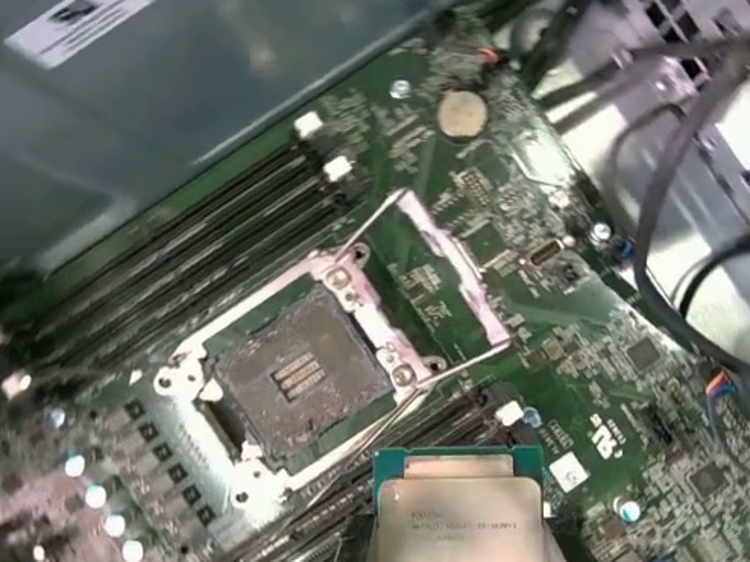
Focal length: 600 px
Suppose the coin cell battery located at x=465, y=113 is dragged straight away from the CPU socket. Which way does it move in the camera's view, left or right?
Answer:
right
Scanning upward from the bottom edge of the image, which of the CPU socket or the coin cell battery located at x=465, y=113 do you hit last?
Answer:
the coin cell battery
